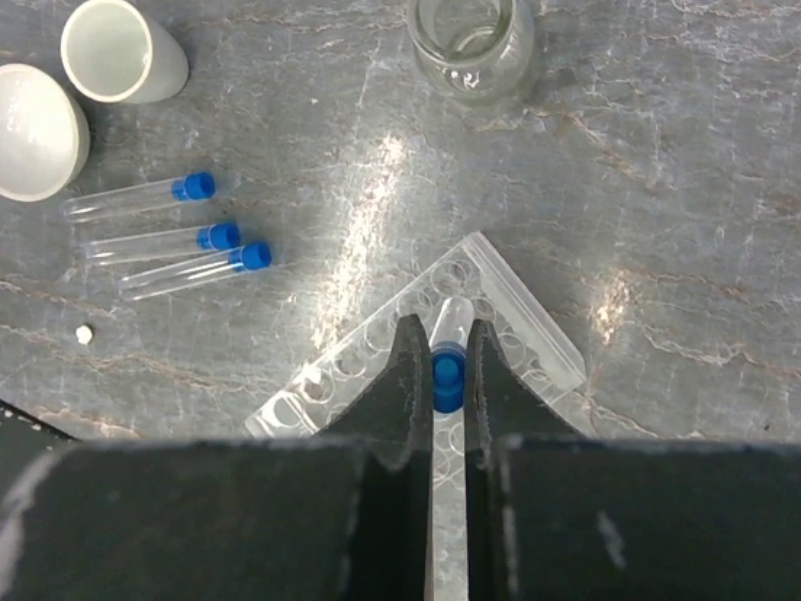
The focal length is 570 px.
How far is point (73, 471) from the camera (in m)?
0.03
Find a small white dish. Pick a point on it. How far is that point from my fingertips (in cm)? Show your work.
Where the fingertips would meet: at (453, 333), depth ≈ 14.9 cm
Small white dish: at (44, 125), depth ≈ 27.9 cm
Ahead = object depth − fingertip depth = 27.9 − 14.9 = 13.0 cm
Right of the fingertips ≈ -20.6 cm
Down from the fingertips ≈ -8.5 cm
Distance = √(ahead² + right² + down²) = √(13.0² + (-20.6)² + (-8.5)²) = 25.8 cm
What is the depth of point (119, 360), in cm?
29.9
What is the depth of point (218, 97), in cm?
27.7
